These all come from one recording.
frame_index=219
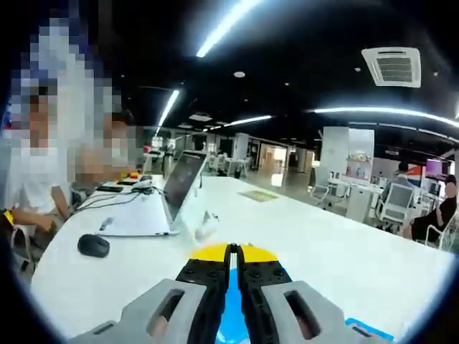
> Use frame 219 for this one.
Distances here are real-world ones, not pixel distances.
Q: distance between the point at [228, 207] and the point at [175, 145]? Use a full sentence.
Measured in 3D, the distance from the point at [228, 207] to the point at [175, 145] is 4.48 meters.
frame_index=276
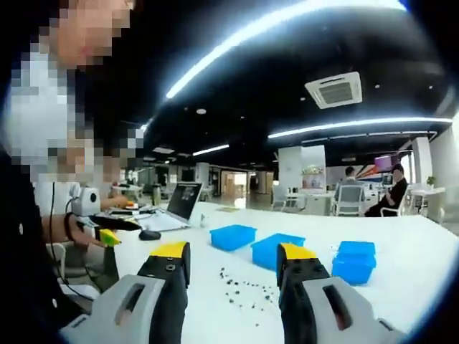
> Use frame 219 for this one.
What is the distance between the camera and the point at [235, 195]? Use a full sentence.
The range from the camera to the point at [235, 195] is 0.92 meters.
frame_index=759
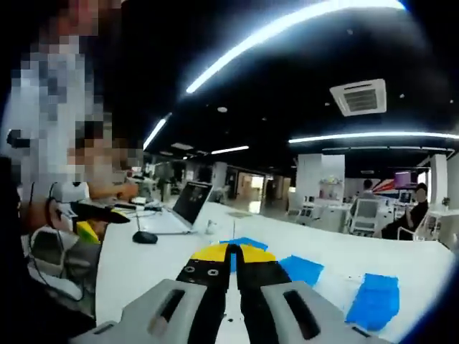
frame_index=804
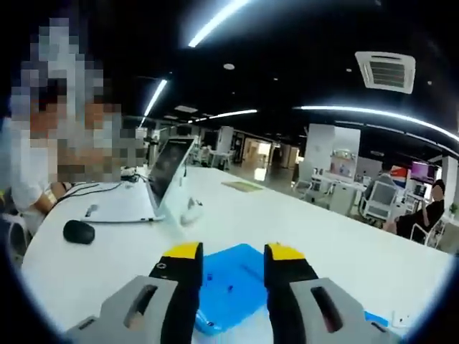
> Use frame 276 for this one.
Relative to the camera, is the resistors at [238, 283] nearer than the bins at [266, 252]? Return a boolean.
True
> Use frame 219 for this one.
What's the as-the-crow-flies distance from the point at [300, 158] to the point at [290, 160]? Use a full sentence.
The distance from the point at [300, 158] to the point at [290, 160] is 0.34 meters.
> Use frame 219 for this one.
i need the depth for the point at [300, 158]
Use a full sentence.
The point at [300, 158] appears at a camera distance of 4.37 meters.
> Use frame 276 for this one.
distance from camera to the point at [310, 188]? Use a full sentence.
In camera coordinates, the point at [310, 188] has a depth of 3.70 meters.
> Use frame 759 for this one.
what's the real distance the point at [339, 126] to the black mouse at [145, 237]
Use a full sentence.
The segment joining the point at [339, 126] and the black mouse at [145, 237] has a length of 3.76 meters.
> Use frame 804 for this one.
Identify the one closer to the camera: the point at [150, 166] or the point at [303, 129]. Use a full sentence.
Comparing the point at [150, 166] and the point at [303, 129], the smaller distance from the camera belongs to the point at [150, 166].
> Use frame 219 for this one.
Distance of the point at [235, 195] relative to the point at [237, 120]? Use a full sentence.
Measured point to point, the point at [237, 120] and the point at [235, 195] are 4.04 meters apart.
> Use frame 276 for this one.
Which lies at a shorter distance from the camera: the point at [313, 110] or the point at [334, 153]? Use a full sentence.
Depth-wise, of the point at [313, 110] and the point at [334, 153], the nearer is the point at [313, 110].
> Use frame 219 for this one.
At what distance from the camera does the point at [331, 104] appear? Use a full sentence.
Relative to the camera, the point at [331, 104] sits at a depth of 2.75 meters.
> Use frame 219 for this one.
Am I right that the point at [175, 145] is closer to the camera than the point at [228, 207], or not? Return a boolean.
False
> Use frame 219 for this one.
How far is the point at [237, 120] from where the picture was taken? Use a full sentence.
The distance between the camera and the point at [237, 120] comes out to 4.54 meters.
